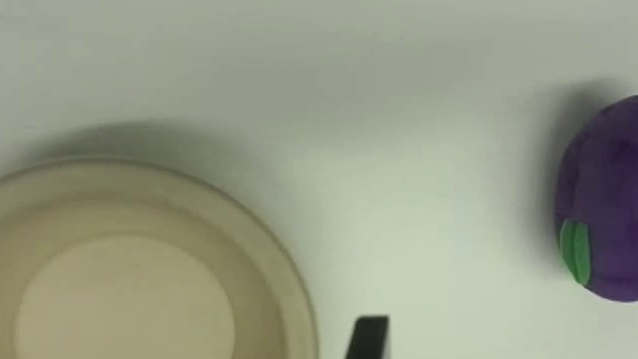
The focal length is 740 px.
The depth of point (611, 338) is 0.35 metres.
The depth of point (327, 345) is 0.34 metres.
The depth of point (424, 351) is 0.34 metres.
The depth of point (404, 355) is 0.34 metres.
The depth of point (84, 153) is 0.32 metres.
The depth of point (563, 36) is 0.33 metres.
